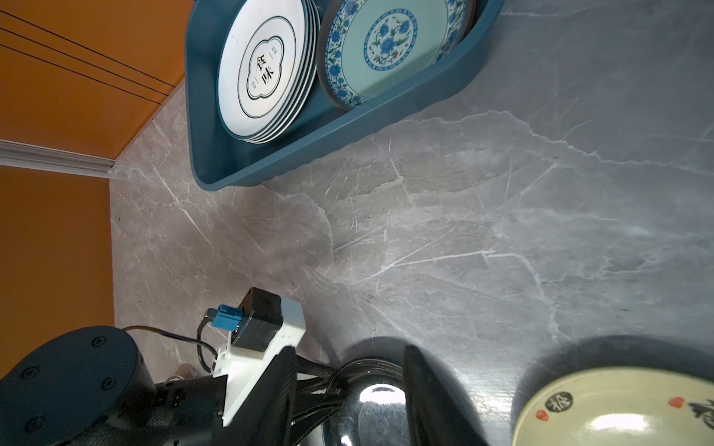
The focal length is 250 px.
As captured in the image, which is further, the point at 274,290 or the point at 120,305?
the point at 120,305

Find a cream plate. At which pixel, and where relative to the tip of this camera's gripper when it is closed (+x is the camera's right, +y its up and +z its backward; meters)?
[618, 409], offset (0.167, -0.061, -0.060)

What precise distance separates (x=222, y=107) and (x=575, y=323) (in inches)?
16.98

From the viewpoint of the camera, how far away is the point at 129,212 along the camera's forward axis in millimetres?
623

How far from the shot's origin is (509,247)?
0.634 ft

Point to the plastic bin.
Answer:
(309, 147)

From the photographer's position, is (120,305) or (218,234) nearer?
(218,234)

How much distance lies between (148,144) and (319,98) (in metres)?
0.510

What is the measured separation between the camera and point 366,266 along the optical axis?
0.259m

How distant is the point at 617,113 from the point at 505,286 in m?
0.130

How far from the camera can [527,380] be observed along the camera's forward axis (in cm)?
18.4

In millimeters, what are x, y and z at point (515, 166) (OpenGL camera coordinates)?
(129, 36, -193)

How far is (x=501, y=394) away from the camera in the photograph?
0.192m

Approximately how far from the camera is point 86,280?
64.1cm

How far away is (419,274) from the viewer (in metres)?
0.229

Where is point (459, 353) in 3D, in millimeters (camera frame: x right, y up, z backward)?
(92, -107, -209)

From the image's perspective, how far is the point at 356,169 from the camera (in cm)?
27.0

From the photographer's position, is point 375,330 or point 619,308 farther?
point 375,330

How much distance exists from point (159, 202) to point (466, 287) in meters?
0.601
